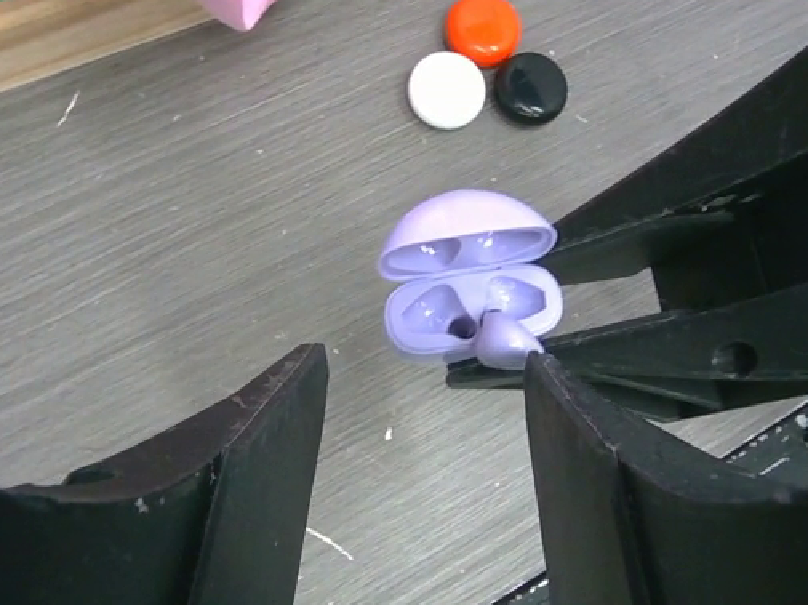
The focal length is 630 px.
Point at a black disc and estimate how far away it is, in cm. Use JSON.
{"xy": [530, 87], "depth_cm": 40.2}
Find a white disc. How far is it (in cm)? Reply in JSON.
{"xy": [448, 82], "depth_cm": 39.4}
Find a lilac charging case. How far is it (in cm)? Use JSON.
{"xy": [461, 250], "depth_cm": 16.5}
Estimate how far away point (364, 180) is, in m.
0.392
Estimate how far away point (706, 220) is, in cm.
16.3
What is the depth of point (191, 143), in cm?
37.8
